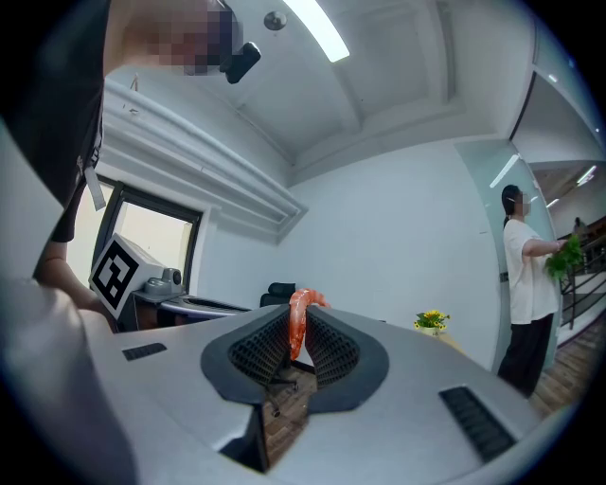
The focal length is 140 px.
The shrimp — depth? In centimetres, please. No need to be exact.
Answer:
10 cm
